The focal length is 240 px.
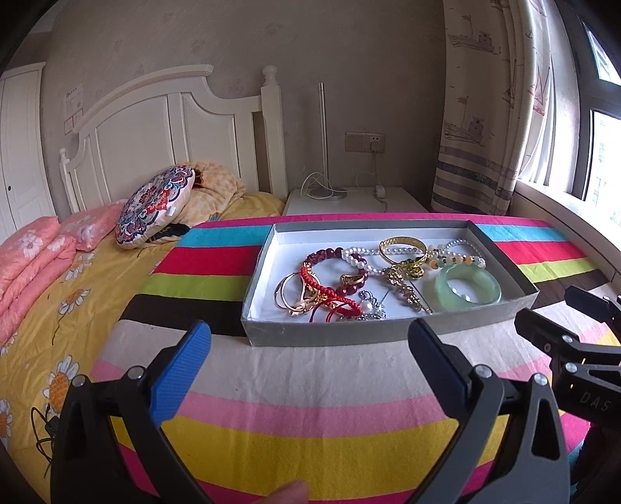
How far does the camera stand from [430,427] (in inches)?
4.50

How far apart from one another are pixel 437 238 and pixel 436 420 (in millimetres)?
257

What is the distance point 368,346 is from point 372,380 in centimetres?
3.2

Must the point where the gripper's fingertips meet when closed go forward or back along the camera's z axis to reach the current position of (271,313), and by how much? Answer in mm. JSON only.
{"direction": "forward", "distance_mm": 85}

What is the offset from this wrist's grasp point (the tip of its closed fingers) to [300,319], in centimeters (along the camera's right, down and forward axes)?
(-0.8, 2.2, 7.6)

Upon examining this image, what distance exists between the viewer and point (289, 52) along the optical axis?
28.51 inches

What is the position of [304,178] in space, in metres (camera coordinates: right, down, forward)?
(-0.024, -0.337, 1.016)

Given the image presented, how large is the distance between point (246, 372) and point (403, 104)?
3.593 feet

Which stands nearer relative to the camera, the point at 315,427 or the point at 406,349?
the point at 315,427

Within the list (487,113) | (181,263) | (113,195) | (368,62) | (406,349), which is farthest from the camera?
(113,195)

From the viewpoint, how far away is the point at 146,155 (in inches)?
35.59

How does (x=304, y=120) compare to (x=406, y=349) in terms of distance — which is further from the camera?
(x=304, y=120)

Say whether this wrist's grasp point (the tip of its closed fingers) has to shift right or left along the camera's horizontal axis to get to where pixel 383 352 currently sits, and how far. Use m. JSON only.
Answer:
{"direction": "right", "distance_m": 0.060}

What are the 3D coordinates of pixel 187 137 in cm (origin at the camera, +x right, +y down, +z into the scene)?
(-54.6, -53.0, 87.5)

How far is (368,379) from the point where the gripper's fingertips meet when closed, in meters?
0.08

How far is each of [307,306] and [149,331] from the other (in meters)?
0.17

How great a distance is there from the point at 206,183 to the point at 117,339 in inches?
30.52

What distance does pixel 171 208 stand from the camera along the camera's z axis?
1.999 ft

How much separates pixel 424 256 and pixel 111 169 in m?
1.48

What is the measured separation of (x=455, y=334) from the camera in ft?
0.58

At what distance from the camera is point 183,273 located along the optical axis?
283 mm

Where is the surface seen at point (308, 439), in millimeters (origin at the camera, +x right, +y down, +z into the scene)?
(0, 118, 120)

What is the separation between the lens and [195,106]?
0.80 meters

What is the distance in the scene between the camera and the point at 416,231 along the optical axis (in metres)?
0.31

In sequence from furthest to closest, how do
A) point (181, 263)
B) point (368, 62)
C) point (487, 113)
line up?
point (368, 62)
point (487, 113)
point (181, 263)

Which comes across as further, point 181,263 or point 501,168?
point 501,168

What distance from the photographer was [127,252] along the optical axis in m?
0.68
